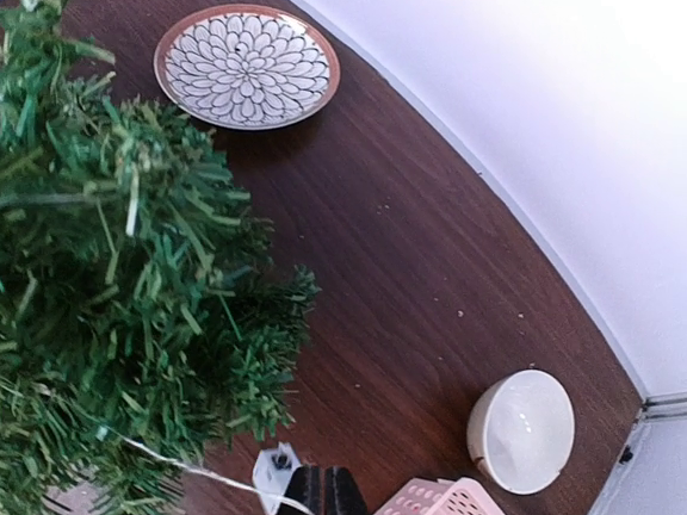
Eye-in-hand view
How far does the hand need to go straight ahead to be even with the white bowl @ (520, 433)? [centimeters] 19.5 centimeters
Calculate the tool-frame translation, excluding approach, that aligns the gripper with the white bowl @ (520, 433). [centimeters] Right 20.6 centimeters / down 20.7 centimeters
